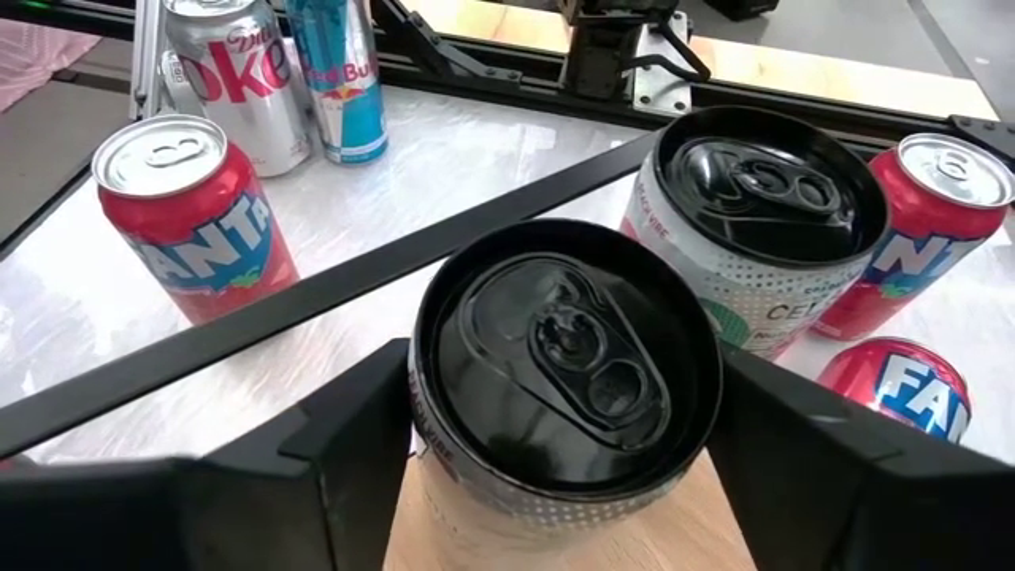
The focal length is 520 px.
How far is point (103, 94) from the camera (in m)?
1.708
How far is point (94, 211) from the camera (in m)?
0.365
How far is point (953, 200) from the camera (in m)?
0.243
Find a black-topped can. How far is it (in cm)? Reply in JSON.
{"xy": [559, 373], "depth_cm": 9.2}
